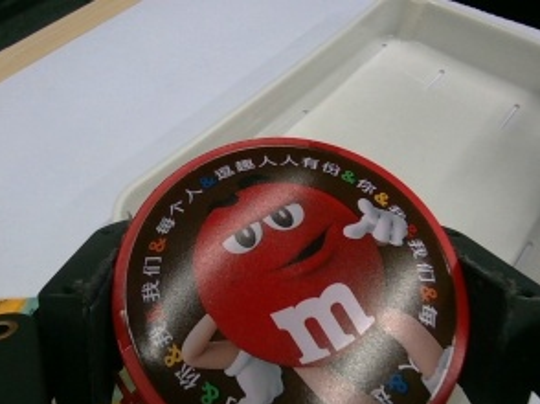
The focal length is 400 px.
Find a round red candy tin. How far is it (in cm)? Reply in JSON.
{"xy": [291, 311], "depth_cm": 7.3}
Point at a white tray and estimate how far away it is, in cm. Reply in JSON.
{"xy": [438, 89], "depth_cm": 32.4}
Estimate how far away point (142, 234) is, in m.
0.08
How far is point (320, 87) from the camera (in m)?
0.32
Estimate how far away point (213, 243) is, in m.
0.08
